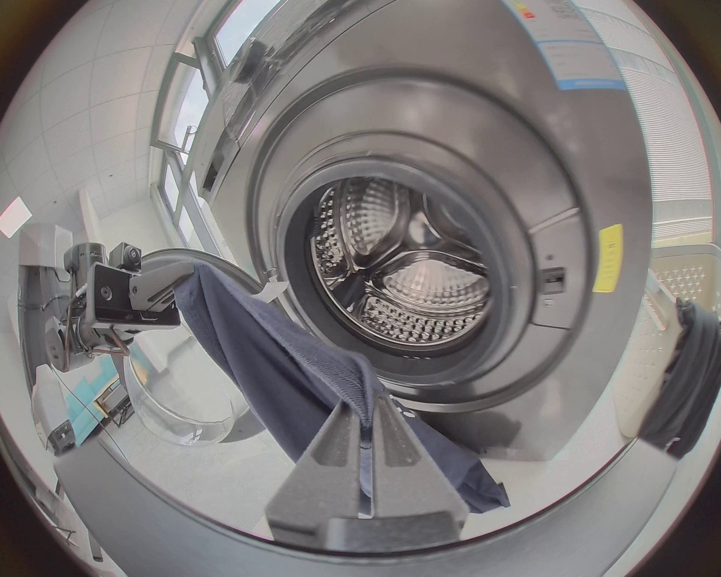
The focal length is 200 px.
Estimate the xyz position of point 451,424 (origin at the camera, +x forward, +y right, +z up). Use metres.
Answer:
(0.285, 0.162, -0.246)

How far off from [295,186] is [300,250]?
0.129 metres

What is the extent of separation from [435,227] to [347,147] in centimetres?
31.9

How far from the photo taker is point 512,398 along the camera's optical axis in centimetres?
19.1

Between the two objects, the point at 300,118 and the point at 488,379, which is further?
the point at 488,379

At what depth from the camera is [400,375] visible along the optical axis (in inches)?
11.49

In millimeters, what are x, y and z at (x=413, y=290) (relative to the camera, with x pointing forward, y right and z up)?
(539, 147, -10)

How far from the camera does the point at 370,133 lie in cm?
13.8

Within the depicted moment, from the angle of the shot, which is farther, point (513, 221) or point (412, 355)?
point (412, 355)

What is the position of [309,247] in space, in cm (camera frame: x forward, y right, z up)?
(34.0, -9.2, 7.1)

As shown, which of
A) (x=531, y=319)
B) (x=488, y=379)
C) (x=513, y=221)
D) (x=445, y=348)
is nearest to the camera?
(x=513, y=221)

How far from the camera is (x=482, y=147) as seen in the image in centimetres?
10.4

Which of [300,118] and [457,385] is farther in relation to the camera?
[457,385]

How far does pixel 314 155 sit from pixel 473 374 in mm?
311

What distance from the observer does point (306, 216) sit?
0.265 m

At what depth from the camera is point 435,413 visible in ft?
0.951

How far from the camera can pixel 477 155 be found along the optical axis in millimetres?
109

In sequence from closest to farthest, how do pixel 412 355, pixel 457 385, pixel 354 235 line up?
pixel 457 385 → pixel 412 355 → pixel 354 235

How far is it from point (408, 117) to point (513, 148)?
8.0 centimetres

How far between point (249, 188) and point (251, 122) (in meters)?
0.092

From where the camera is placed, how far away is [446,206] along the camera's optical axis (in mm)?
137

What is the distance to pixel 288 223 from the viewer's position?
234 mm

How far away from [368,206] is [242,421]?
61.1 centimetres
